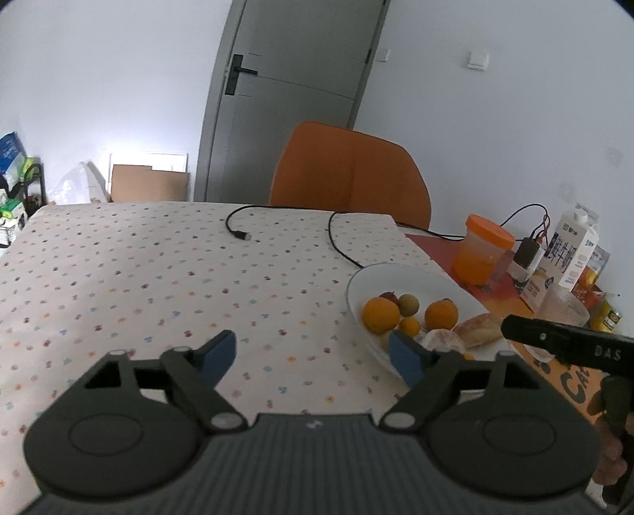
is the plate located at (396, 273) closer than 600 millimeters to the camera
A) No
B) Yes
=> B) Yes
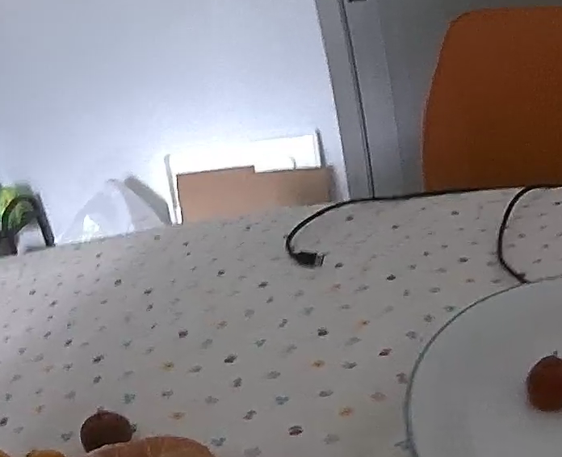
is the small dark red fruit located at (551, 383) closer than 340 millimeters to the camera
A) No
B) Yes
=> B) Yes
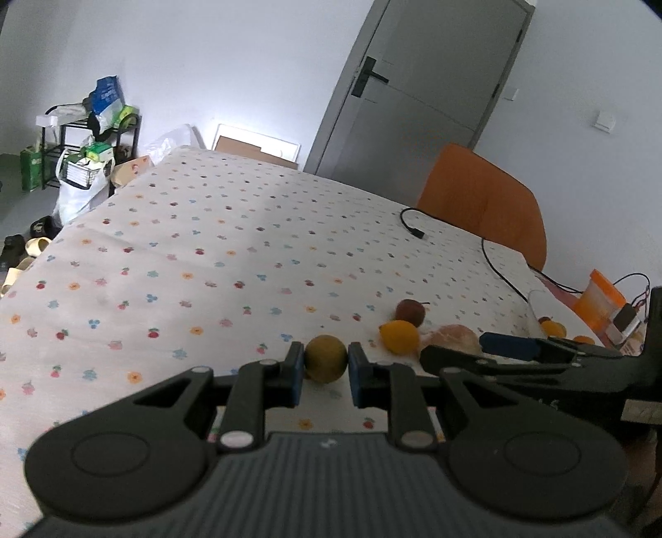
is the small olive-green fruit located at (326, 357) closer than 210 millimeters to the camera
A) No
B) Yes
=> B) Yes
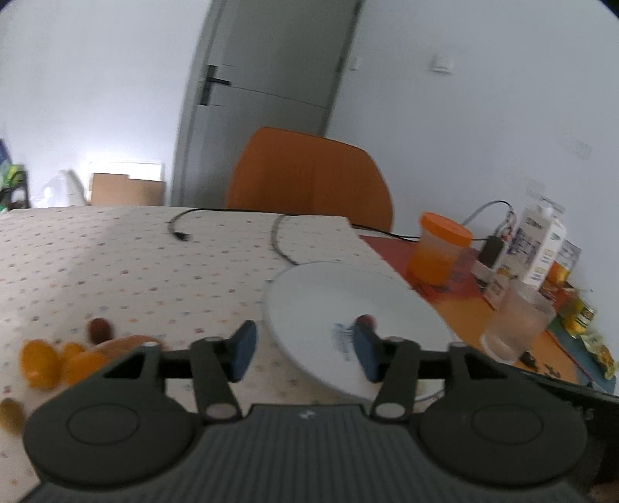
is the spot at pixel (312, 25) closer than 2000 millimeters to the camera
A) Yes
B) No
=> A) Yes
